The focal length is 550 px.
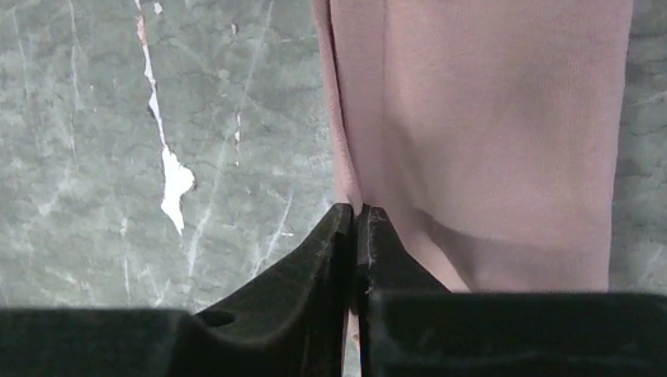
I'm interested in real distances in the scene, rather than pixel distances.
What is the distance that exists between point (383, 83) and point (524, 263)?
0.217 ft

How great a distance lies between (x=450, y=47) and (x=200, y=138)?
0.337ft

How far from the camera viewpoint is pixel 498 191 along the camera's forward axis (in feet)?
0.494

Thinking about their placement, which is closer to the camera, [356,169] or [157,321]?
[157,321]

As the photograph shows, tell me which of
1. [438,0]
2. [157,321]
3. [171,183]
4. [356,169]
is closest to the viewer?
[157,321]

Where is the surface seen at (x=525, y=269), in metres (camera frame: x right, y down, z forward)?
(0.056, 0.024, 0.158)

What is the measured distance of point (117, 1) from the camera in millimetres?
193

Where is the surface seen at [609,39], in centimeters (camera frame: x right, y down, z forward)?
(6.5, -3.5, 12.3)

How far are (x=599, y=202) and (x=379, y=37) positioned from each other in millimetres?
74

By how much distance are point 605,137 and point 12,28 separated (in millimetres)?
223

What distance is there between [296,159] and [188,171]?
2.00 inches

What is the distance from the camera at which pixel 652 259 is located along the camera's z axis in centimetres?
14.5

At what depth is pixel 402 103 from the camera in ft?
0.504

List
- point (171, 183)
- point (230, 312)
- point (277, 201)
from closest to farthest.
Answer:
point (230, 312) < point (277, 201) < point (171, 183)

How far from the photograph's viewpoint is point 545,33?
12.8 centimetres

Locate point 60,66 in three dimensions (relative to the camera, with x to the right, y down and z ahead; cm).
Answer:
(-10.7, -4.8, 22.2)

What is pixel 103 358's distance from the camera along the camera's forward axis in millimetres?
34

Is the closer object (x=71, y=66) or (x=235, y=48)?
(x=235, y=48)

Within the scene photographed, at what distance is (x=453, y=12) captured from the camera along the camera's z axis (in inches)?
5.38

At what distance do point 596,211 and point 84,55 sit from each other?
0.187 metres

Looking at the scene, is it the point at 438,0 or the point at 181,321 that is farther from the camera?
the point at 438,0

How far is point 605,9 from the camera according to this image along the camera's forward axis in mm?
120

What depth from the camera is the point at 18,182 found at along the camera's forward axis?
273mm
